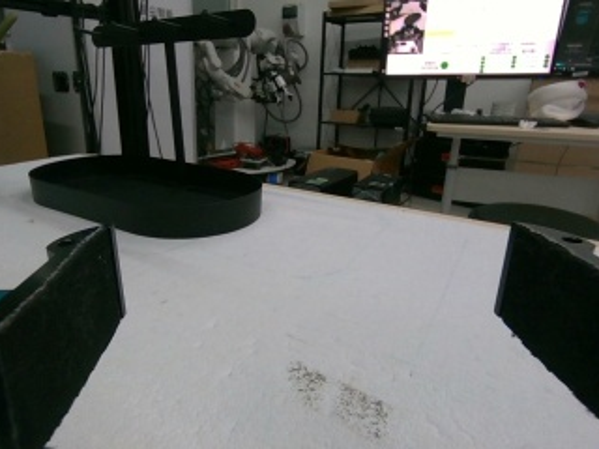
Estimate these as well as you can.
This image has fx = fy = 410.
Q1. Which is the far one, point 334,85 or point 176,418?
A1. point 334,85

Q2. Which is the far one, point 178,169 or point 42,199?
A2. point 178,169

Q3. Which is the far one, point 244,281 or point 253,131?
A3. point 253,131

Q4. What distance is there between point 253,131 and point 414,144?
A4. 52.8 inches

Q5. What's the depth of point 414,144 in this frame?
A5. 107.1 inches

Q6. Measure the straight-line distance from point 244,281 to point 178,169.
A6. 11.4 inches

Q7. Distance from point 176,418 to point 334,85?
A7. 136.6 inches

